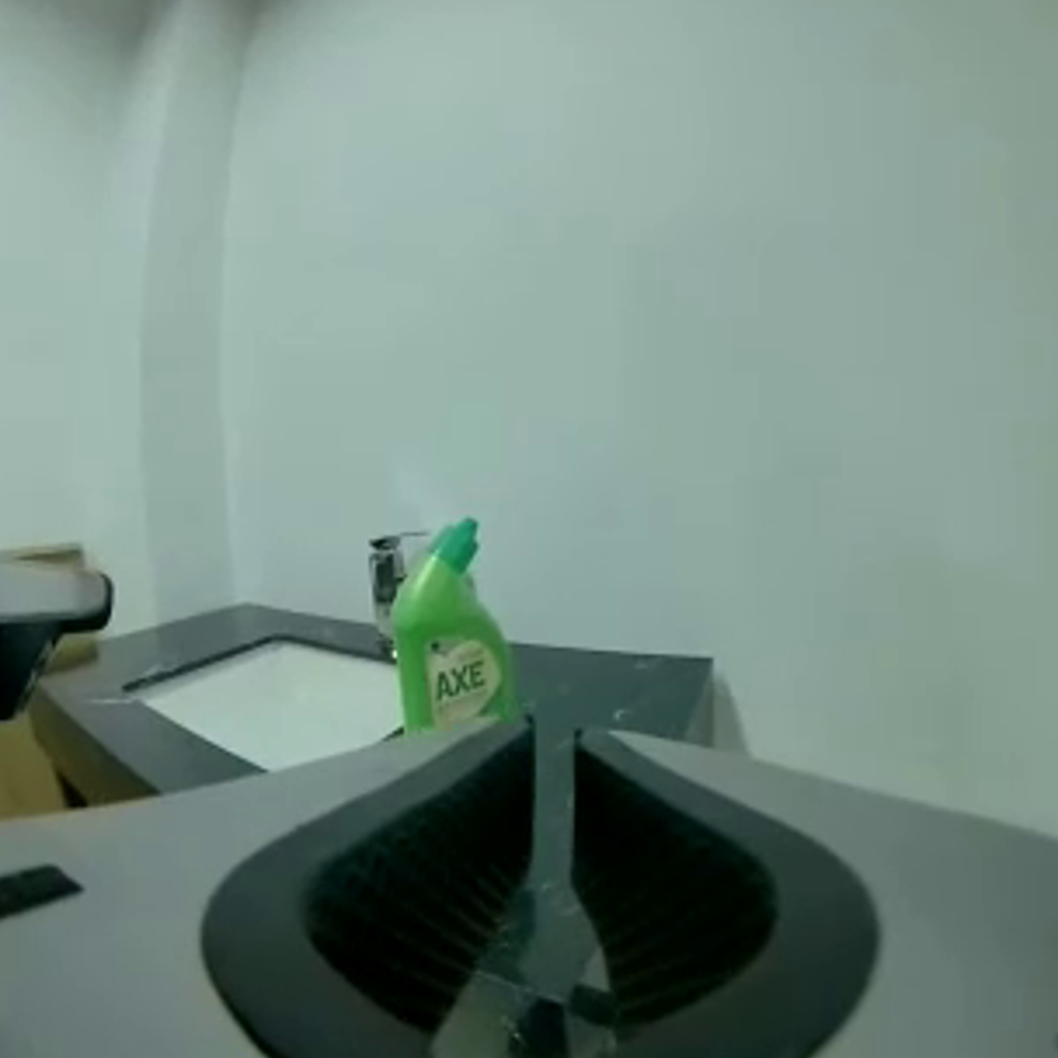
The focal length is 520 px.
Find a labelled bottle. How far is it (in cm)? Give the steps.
Location: (447, 631)
Opposite edges: (395, 636), (495, 619)
Span in pixels = sqrt((495 - 395)^2 + (636 - 619)^2) = 101 px
Physical span ≈ 7.0 cm
Depth = focal length * physical span / span in pixels = 520 * 7.0 / 101 = 36.0 cm
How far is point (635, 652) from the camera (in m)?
0.695
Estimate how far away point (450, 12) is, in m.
0.788
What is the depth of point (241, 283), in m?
1.006
